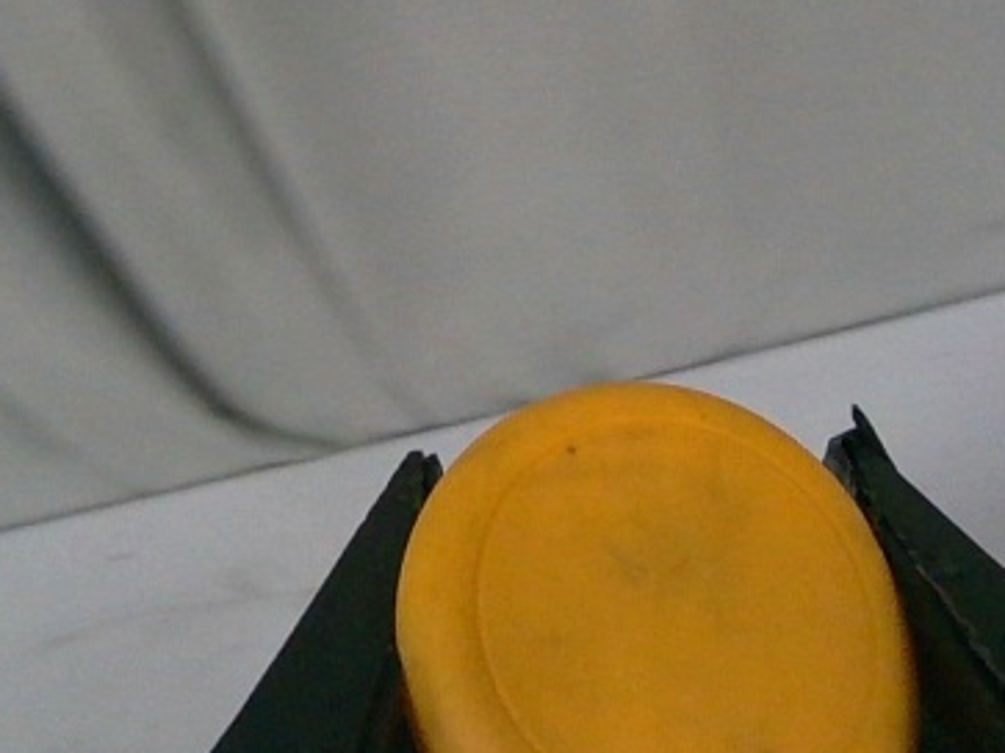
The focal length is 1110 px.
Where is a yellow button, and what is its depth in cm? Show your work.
Position in the image: (654, 649)
Endpoints: (397, 627), (903, 627)
Span in the image = 903 - 397 = 506 px
Real span ≈ 3.4 cm
Depth = focal length * real span / span in the image = 1110 * 3.4 / 506 = 7.5 cm
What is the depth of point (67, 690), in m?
0.435
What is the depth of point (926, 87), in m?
0.333
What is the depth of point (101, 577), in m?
0.473
